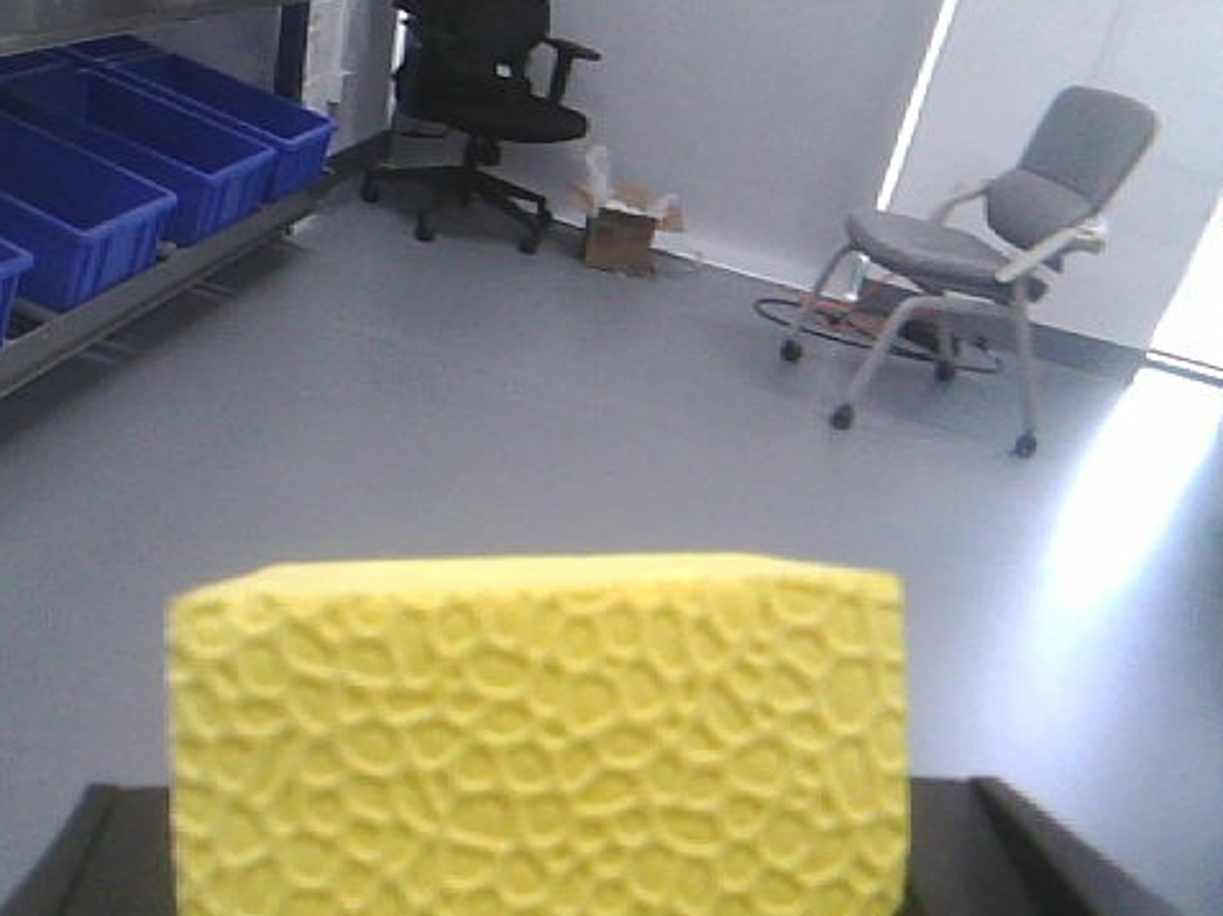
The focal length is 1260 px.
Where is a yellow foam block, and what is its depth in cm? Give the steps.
Pixel: (541, 832)
Edge pixels: (180, 867), (901, 867)
Size in the image = 901 − 180 = 721 px
Real size ≈ 5.2 cm
Distance from the camera = focal length × real size ÷ size in the image = 1260 × 5.2 ÷ 721 = 9.1 cm
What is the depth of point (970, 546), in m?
2.77
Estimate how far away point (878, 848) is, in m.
0.10
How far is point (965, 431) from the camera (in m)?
3.41
